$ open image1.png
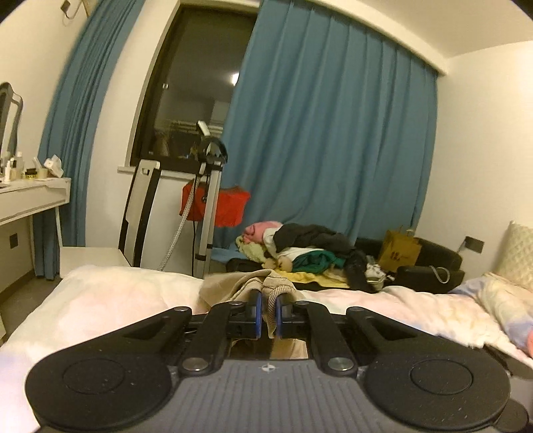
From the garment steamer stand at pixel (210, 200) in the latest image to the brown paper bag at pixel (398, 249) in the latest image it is 1.4 m.
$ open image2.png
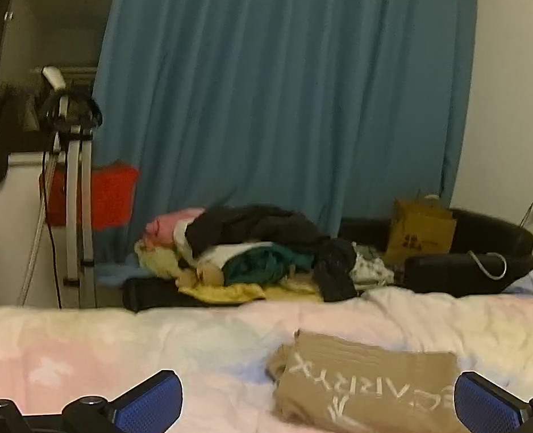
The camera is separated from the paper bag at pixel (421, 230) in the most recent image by 1.8 m.
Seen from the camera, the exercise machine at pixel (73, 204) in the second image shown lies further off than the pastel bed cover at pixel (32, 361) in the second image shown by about 0.6 m.
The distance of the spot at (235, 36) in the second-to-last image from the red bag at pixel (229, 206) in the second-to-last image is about 1.4 m.
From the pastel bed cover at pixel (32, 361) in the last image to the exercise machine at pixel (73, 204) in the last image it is 0.7 m.
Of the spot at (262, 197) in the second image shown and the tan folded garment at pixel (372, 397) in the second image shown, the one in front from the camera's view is the tan folded garment at pixel (372, 397) in the second image shown.
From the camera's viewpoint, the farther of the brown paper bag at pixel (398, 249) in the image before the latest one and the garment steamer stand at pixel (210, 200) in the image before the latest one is the brown paper bag.
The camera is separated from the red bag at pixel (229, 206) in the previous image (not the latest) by 1.3 m.
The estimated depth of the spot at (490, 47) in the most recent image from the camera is 1.9 m.
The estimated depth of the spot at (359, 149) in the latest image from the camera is 2.0 m.
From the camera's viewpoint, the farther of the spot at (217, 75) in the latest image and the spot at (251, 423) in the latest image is the spot at (217, 75) in the latest image.
